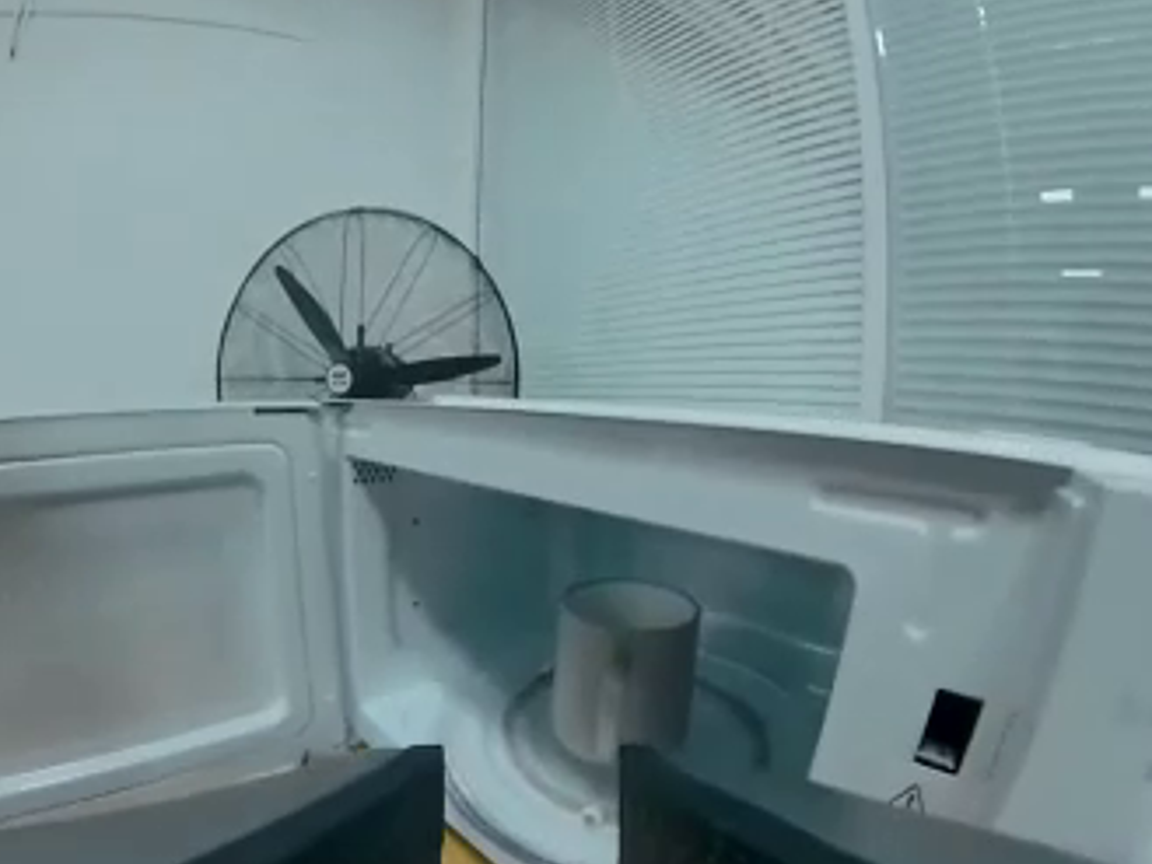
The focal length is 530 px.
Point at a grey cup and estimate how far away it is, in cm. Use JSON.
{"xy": [628, 666], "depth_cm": 26.4}
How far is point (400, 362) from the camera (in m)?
1.195
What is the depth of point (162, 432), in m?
0.247
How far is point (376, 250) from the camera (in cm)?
111.2
